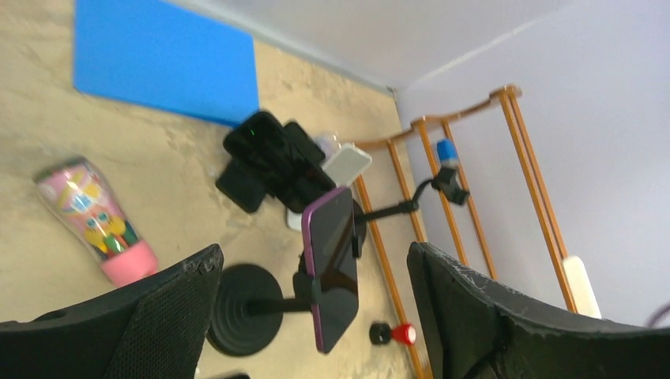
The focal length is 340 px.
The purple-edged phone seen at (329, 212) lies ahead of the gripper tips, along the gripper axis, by 9.4 centimeters.
